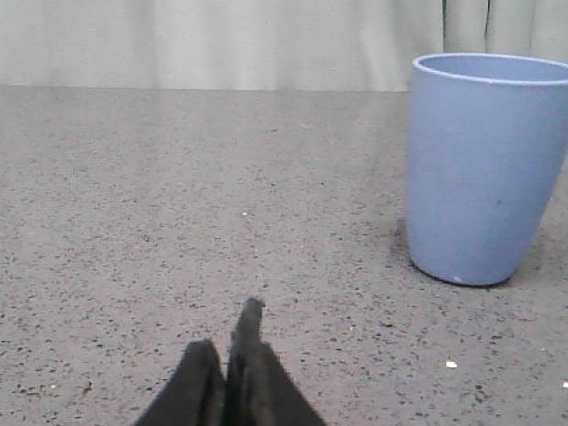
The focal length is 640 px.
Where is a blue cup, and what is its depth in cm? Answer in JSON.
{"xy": [492, 165], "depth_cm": 29.1}
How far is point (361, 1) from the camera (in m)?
0.75
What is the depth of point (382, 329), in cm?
29.1
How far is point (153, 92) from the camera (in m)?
0.75
